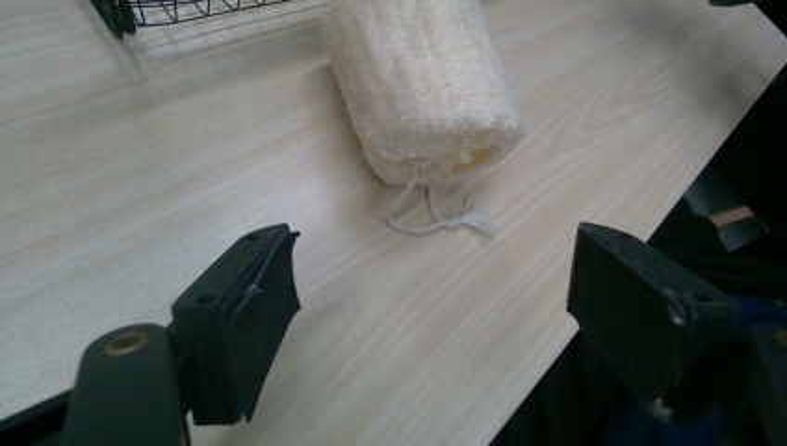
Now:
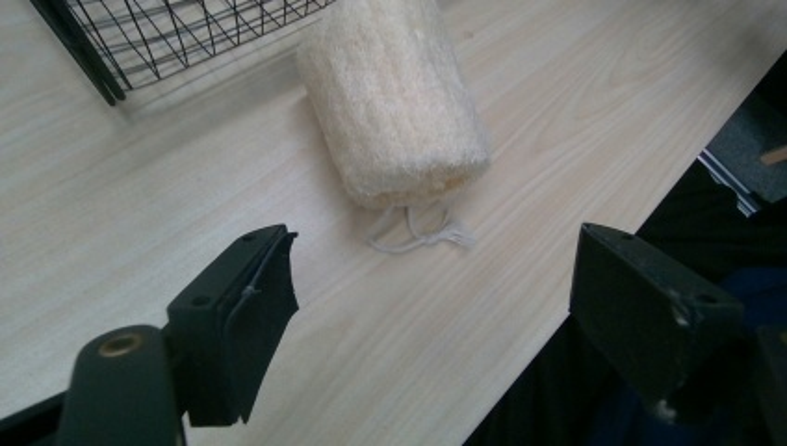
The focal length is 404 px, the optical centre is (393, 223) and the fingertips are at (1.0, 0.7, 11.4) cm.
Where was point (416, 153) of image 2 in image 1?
[447, 110]
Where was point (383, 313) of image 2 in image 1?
[401, 295]
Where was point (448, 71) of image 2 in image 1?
[480, 36]
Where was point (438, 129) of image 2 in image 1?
[471, 87]
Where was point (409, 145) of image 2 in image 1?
[439, 101]
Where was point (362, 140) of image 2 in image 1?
[389, 97]
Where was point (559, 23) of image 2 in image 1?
[567, 43]
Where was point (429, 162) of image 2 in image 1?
[461, 121]
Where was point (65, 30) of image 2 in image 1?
out of view
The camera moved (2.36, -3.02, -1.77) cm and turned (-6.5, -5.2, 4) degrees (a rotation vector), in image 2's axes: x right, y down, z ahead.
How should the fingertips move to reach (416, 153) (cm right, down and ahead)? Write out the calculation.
Same point in image 1: (447, 110)
Lens distortion: small
Without the rotation = (447, 110) rotated by (6.5, 5.2, -4) degrees = (478, 51)
Parallax in y = 51 - 153 = -102 px
Pixels from centre = 51 - 223 = -172 px
Depth = (focal length * move down - pixels from centre * move ahead) / parallax = (404 * (-3.02) - (-172) * (-1.77)) / (-102) = (-1220.08 - 304.44) / (-102) = -1524.52 / (-102) = 14.9 cm
Right of the camera = (x - centre x) * depth / focal length = (416 - 393) * 14.9 / 404 = 0.8 cm
Down from the camera = (y - centre y) * depth / focal length = (153 - 223) * 14.9 / 404 = -2.6 cm
From the fingertips = (right, down, depth) - fingertips = (0.8, -2.6, 14.9) - (1.0, 0.7, 11.4) = (-0.2, -3.3, 3.5) cm
Is that point where the fingertips would close? no
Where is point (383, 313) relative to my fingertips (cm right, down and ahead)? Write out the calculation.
Same point in image 1: (401, 295)
Lens distortion: small
Without the rotation = (401, 295) rotated by (6.5, 5.2, -4) degrees = (441, 247)
Parallax in y = 247 - 313 = -66 px
Pixels from centre = 247 - 223 = 24 px
Depth = (focal length * move down - pixels from centre * move ahead) / parallax = (404 * (-3.02) - 24 * (-1.77)) / (-66) = (-1220.08 - (-42.48)) / (-66) = -1177.6 / (-66) = 17.8 cm
Right of the camera = (x - centre x) * depth / focal length = (383 - 393) * 17.8 / 404 = -0.4 cm
Down from the camera = (y - centre y) * depth / focal length = (313 - 223) * 17.8 / 404 = 4.0 cm
From the fingertips = (right, down, depth) - fingertips = (-0.4, 4.0, 17.8) - (1.0, 0.7, 11.4) = (-1.4, 3.3, 6.4) cm
Is that point where the fingertips would close? no
